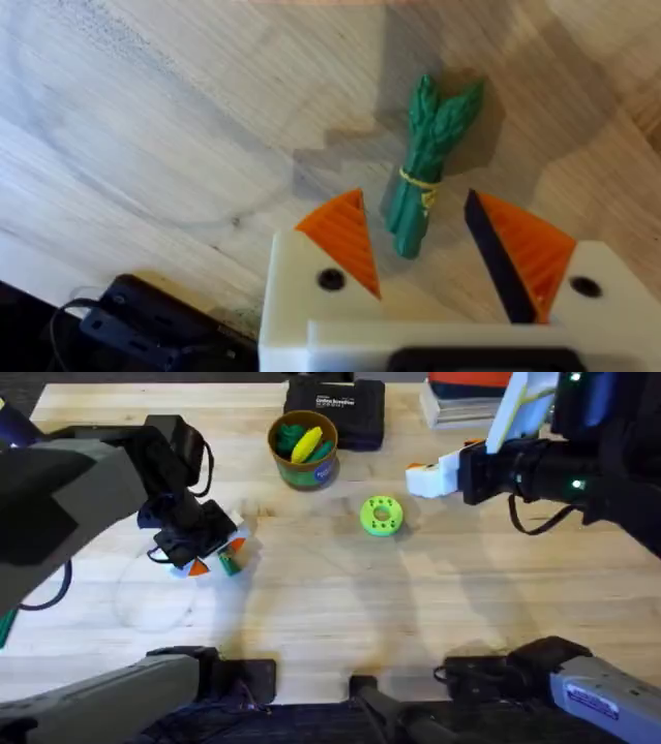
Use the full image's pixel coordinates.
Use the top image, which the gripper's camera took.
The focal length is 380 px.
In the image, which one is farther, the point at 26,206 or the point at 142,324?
the point at 142,324

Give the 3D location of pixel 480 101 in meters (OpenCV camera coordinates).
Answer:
(0.076, -0.044, 0.188)

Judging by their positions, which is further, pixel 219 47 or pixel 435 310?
pixel 435 310

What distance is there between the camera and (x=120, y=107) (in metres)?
0.20

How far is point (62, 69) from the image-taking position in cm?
19.4

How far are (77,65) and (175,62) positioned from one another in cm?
5.1

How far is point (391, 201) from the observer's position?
0.758 feet

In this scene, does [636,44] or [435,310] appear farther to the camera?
[435,310]

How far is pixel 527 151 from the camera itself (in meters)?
0.21

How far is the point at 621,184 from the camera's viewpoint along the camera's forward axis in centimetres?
22.1

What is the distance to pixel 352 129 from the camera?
0.677 ft

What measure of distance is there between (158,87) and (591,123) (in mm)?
231

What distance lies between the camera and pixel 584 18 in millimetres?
175

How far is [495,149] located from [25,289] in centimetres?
33.6

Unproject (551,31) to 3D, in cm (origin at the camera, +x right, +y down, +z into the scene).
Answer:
(10.6, -7.5, 17.8)

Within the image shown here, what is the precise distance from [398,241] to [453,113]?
3.07 inches

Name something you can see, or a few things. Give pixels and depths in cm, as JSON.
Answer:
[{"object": "vegetable", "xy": [426, 160], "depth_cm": 19.5}]

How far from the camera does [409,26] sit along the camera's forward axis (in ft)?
0.58
